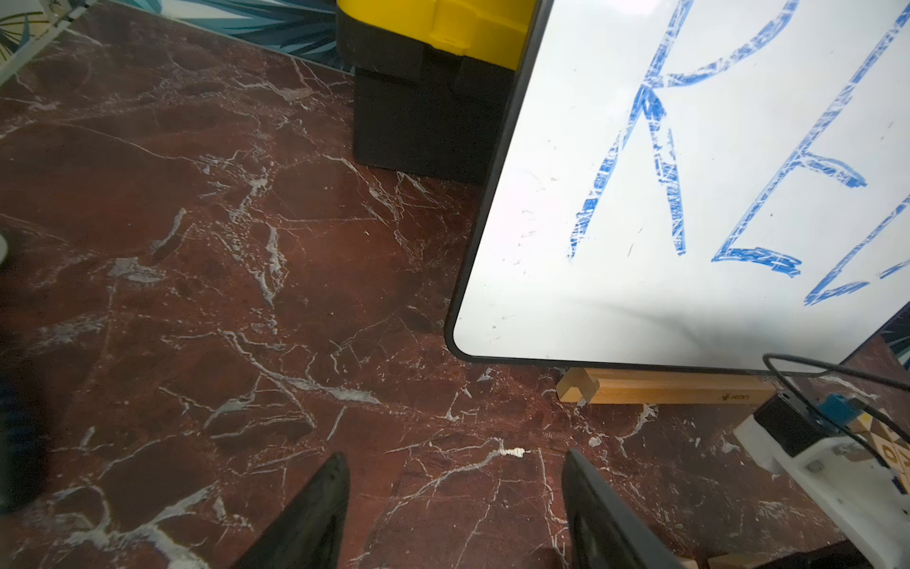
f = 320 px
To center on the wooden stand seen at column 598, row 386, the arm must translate right.
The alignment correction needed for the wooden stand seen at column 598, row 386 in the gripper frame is 4 inches to the right and 3 inches down.
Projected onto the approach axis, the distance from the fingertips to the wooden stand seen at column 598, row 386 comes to 4 inches.
